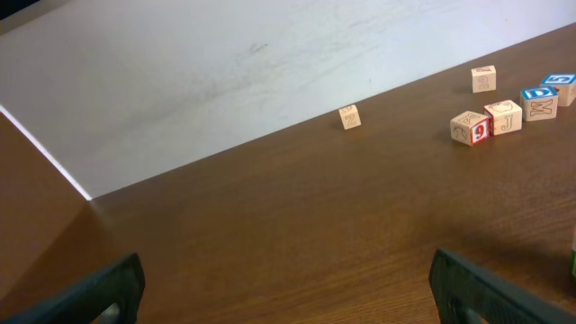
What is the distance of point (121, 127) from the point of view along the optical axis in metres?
0.624

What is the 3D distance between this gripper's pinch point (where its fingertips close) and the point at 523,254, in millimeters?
246

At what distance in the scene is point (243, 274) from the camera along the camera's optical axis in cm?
33.4

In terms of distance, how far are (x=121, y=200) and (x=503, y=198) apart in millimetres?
679

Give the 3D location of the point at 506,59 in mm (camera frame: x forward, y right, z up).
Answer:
(530, 399, 189)

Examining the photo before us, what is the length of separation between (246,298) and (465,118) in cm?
34.5

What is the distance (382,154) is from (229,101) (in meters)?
0.332

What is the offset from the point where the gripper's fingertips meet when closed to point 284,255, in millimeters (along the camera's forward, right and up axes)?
(240, -4, -72)

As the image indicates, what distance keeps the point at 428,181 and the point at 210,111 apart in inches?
17.50

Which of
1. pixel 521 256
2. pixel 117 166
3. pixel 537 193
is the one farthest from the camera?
pixel 117 166

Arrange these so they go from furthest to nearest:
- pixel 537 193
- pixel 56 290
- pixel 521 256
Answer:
pixel 56 290
pixel 537 193
pixel 521 256

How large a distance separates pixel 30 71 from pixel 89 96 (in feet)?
0.358

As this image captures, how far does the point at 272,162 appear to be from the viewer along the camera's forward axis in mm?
530

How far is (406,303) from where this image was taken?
0.241m

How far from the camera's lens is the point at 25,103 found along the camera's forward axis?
590mm

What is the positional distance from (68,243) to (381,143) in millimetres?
607

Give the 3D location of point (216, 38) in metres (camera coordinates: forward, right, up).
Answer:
(0.540, -0.135, 0.232)

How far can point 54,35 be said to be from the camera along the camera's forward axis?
530 mm

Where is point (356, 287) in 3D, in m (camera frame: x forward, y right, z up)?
(0.270, 0.063, -0.116)

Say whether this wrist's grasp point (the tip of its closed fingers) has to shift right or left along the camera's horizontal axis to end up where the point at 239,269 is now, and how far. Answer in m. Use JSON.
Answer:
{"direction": "left", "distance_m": 0.057}

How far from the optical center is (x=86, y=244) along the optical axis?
531 mm

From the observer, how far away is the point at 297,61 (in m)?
0.568

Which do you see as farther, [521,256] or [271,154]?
[271,154]

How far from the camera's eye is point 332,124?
1.858 feet

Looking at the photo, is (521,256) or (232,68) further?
(232,68)

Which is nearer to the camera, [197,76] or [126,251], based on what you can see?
[126,251]

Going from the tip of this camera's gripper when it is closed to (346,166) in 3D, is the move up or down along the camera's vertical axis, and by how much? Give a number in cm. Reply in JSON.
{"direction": "up", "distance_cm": 2.9}
